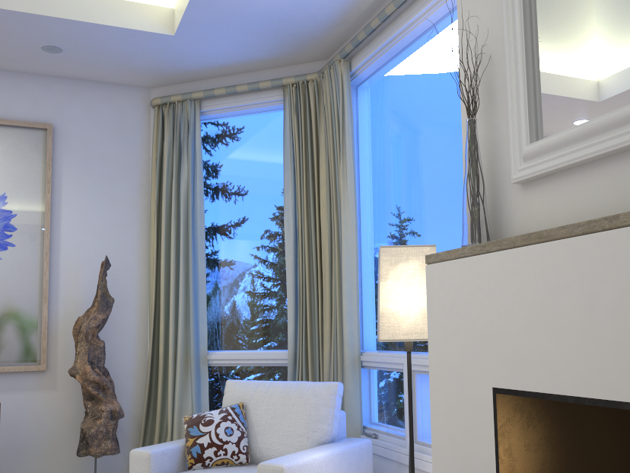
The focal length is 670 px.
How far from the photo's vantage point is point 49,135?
4112 mm

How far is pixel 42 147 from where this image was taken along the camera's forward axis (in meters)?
4.11

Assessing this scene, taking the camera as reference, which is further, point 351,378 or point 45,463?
point 45,463

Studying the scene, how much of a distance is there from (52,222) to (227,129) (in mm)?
1192

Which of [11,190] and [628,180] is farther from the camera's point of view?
[11,190]

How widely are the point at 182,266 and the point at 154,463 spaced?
1.52 metres

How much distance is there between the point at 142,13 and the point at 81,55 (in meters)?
0.53

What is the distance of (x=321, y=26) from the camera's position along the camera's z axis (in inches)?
139

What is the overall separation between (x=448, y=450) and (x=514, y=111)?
2.94 feet

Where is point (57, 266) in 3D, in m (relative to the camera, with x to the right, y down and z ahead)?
(-1.53, 0.18, 4.05)

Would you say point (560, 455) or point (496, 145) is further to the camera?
point (496, 145)

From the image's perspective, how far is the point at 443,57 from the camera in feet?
9.62

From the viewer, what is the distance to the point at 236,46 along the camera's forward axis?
12.4 feet

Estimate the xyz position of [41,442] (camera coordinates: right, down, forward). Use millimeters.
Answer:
(-1568, 1179, 3885)

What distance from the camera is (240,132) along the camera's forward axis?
13.8 ft

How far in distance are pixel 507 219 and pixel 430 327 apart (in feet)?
1.23

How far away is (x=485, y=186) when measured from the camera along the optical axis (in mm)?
1827

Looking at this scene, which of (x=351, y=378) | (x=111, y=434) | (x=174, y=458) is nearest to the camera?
(x=174, y=458)

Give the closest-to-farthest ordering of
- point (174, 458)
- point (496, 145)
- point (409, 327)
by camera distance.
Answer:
point (496, 145), point (409, 327), point (174, 458)

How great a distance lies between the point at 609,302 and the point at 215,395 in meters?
3.06

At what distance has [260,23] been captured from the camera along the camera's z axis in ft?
11.5

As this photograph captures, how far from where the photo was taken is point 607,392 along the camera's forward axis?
4.15ft

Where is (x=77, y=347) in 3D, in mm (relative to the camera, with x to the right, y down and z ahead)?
(-1345, 632, 3857)
